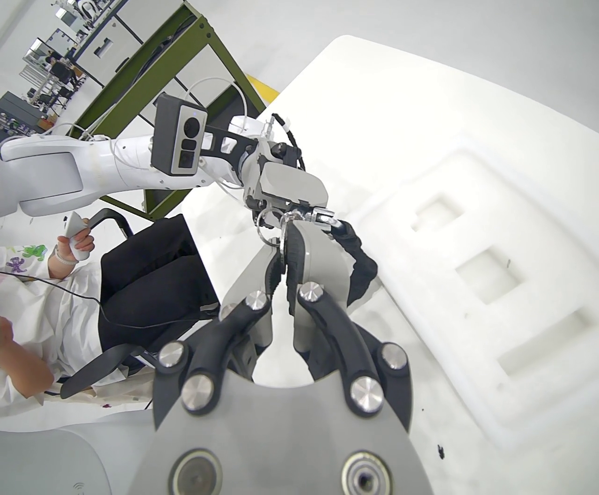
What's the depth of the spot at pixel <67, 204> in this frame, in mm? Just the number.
334
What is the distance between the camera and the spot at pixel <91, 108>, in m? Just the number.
0.872
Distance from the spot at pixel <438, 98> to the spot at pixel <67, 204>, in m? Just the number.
0.620
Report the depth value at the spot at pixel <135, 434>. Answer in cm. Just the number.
31.3
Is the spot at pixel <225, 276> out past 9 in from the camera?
yes
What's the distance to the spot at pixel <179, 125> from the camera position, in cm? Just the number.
19.8
